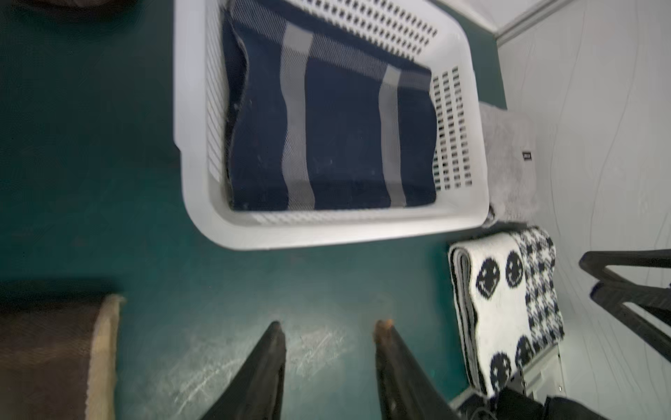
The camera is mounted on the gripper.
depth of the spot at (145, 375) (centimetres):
20
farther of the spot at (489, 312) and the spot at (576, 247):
spot at (576, 247)
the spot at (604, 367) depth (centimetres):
52
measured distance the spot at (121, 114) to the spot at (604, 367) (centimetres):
95
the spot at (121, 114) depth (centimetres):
21
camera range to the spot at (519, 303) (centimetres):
44
